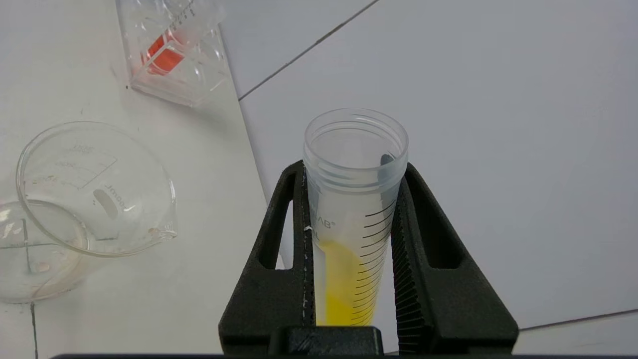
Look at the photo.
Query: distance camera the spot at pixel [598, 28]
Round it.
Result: 0.29 m.
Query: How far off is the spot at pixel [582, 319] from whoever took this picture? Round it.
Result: 0.29 m.
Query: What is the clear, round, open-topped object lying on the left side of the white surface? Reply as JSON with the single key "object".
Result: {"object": "beaker"}
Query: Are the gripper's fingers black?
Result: Yes, the gripper's fingers are black.
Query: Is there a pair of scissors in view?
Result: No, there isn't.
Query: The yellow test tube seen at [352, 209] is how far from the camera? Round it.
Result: 0.11 m.
